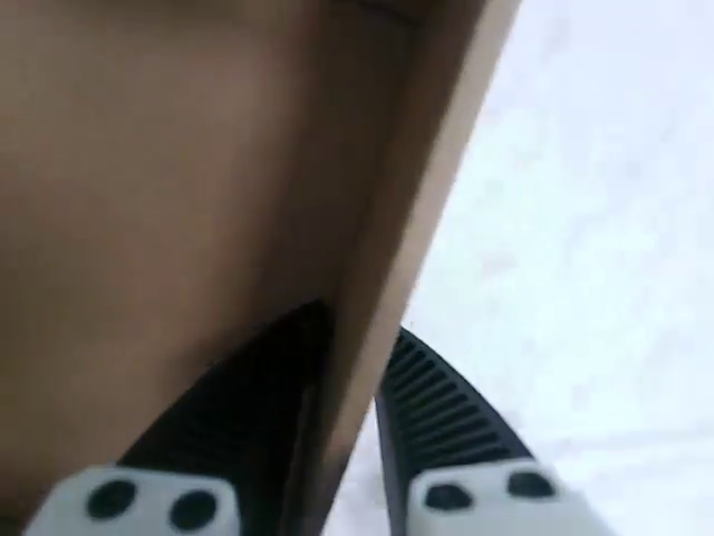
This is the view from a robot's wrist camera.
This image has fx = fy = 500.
From the viewpoint of this photo, point <190, 354> is 13 cm away.
The distance from the camera to point <433, 217> is 7 cm.
How much farther point <144, 95> is than point <383, 351> from the camera: 3 cm.
The range from the camera to point <269, 328> is 12 cm.
Looking through the camera, point <260, 87> is about 12 cm away.
Along the camera's viewing axis, point <348, 48> is 12 cm out.
Point <269, 328> and point <260, 87> are 6 cm apart.
In the real scene, point <190, 354> and point <348, 48> are separated by 8 cm, point to point.
